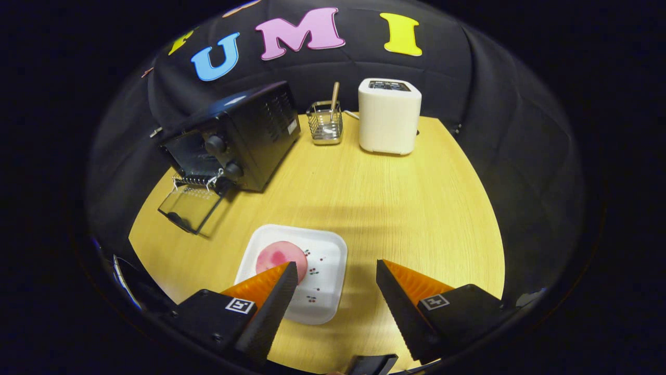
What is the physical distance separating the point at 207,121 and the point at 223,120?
0.033 meters

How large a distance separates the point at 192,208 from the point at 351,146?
450mm

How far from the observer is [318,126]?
39.9 cm

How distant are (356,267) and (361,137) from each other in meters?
0.291

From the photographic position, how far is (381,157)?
348 millimetres

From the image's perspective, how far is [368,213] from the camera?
0.262m

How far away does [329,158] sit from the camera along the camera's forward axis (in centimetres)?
36.4

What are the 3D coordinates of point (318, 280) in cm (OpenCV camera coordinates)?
(-2.5, 13.1, 19.9)

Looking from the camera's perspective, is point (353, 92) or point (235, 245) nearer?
point (235, 245)

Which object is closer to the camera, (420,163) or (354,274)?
(354,274)

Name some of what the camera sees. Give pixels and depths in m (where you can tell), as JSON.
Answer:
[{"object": "white pop-up toaster", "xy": [389, 115], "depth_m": 0.278}, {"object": "bare wooden tabletop", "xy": [406, 208], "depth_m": 0.259}, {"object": "wire utensil holder", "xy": [325, 124]}, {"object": "white square plate", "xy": [317, 281], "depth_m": 0.198}, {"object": "black toaster oven", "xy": [244, 138], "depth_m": 0.238}]

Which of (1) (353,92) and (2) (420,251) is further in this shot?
(1) (353,92)

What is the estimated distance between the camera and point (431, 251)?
205 mm

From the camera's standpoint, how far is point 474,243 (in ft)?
0.635

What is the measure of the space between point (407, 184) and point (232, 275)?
1.158 feet

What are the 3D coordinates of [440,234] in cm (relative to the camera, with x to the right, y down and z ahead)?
(15.6, 7.0, 21.8)

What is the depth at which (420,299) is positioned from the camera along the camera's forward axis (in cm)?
7.1

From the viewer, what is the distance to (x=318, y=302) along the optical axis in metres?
0.177
